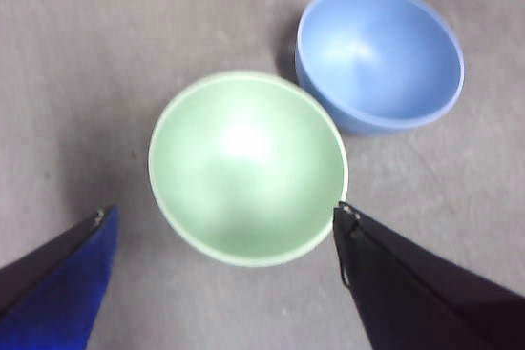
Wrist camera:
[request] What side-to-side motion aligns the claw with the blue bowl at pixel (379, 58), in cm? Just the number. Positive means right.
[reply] 15.7
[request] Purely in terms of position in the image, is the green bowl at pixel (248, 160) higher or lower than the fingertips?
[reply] higher
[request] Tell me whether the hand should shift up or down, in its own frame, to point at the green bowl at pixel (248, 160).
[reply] down
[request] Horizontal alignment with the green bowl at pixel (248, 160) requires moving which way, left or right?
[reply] right
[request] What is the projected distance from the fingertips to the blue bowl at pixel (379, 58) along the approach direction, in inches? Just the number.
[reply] 13.6
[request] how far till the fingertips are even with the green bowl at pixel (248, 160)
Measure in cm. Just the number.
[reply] 25.8
